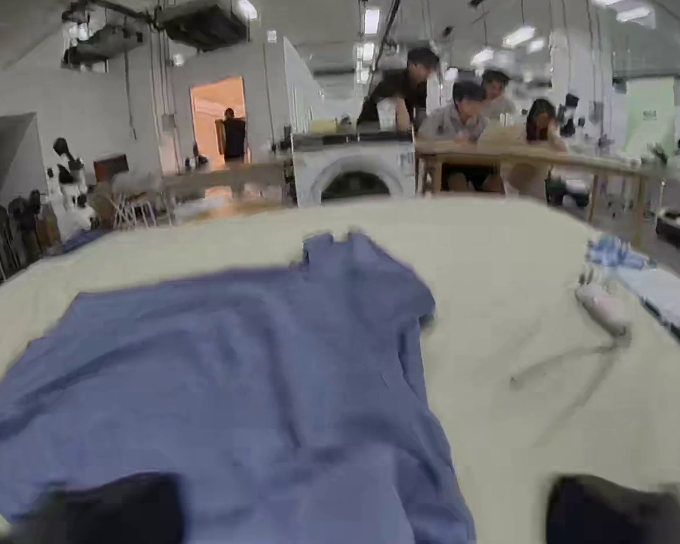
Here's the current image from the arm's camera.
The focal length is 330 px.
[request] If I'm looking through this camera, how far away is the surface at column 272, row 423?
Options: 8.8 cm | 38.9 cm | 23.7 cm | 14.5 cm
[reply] 23.7 cm
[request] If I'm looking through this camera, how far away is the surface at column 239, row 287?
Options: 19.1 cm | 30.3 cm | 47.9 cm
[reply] 47.9 cm
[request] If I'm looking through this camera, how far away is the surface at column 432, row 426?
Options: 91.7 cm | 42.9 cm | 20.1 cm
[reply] 20.1 cm
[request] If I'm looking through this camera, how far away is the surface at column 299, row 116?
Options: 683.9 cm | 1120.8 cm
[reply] 683.9 cm
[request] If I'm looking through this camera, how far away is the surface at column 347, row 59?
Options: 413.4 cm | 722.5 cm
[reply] 722.5 cm
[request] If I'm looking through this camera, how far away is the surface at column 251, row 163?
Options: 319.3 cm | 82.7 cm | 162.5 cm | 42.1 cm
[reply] 162.5 cm
